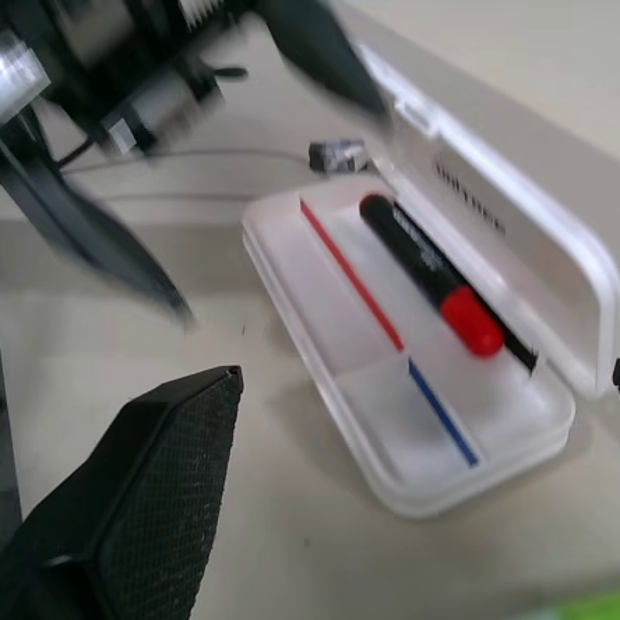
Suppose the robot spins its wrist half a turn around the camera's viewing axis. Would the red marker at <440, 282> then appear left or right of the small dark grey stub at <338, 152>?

Left

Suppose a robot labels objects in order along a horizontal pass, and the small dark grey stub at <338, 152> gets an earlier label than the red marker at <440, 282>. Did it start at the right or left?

Left

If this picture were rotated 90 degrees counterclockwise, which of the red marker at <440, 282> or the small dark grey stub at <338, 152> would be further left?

The small dark grey stub

